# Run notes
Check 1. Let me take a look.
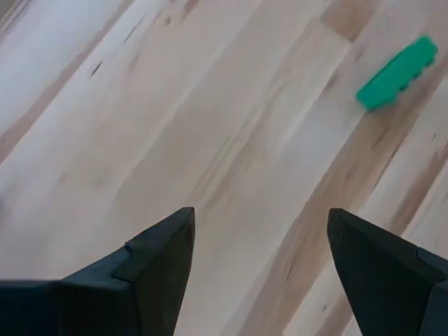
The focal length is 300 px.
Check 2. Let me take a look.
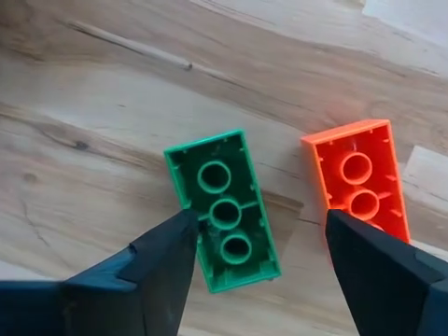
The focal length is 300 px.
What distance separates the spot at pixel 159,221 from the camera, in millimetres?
150
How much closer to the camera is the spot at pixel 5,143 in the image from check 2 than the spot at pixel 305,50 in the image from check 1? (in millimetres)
129
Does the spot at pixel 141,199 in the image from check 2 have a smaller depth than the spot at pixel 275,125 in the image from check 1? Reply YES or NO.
YES
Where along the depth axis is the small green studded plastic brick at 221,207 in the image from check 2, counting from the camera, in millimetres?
130
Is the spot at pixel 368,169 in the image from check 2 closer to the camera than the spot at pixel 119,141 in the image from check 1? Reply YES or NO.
YES
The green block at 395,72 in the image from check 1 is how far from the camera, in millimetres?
241
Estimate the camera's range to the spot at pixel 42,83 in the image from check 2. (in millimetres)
139
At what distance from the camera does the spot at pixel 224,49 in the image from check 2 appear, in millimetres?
137
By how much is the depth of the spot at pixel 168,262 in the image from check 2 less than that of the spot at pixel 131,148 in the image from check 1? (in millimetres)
187
